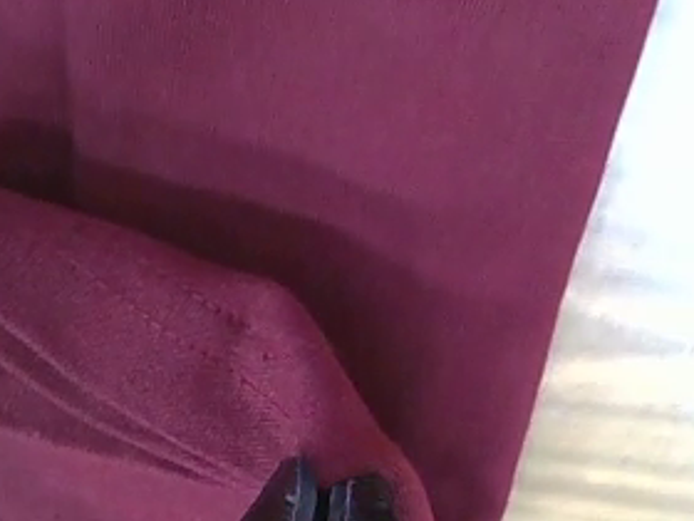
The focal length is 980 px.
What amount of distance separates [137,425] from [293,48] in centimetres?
6.7

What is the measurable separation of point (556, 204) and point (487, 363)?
32mm

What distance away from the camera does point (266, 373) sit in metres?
0.161

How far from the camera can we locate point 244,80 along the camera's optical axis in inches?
6.13

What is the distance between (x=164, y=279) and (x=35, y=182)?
3.1cm

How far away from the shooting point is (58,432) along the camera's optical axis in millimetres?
171

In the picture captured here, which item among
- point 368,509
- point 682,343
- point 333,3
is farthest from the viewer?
point 682,343

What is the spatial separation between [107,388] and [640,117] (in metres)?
0.095

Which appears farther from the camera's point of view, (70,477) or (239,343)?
(70,477)

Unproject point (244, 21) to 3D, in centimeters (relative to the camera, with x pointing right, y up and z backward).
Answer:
(-1.5, 3.6, -15.1)

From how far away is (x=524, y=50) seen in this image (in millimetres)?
148

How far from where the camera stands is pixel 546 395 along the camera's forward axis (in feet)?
0.597

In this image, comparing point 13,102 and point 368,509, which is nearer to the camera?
point 368,509

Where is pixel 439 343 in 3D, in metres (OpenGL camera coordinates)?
(0.016, -0.015, -0.172)

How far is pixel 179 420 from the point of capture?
0.527ft

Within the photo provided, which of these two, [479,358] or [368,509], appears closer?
[368,509]

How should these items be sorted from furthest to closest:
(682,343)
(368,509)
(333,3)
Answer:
(682,343)
(333,3)
(368,509)

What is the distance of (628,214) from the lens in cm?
16.2

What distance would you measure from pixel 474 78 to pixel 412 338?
4.7cm

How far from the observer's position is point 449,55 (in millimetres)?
150

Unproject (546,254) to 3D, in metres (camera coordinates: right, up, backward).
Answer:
(0.033, 0.001, -0.163)

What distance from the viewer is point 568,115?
0.152 m

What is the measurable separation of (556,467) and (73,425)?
0.092m
